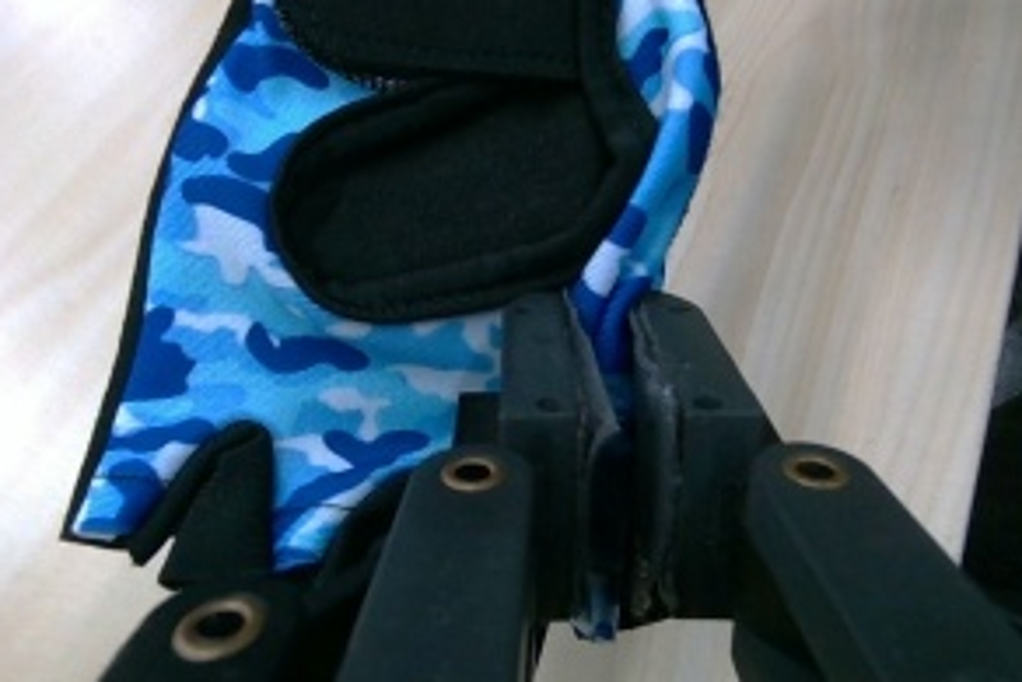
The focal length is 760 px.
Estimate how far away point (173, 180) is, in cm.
10.7
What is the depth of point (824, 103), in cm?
20.6
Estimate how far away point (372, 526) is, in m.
0.080
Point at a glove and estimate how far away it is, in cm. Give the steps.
Position in the image: (435, 159)
Edges: (166, 158), (650, 286)
Apparent span = sqrt((650 - 166)^2 + (286 - 158)^2) = 501 px
Actual span: about 7.0 cm
Depth = focal length * actual span / apparent span = 760 * 7.0 / 501 = 10.6 cm
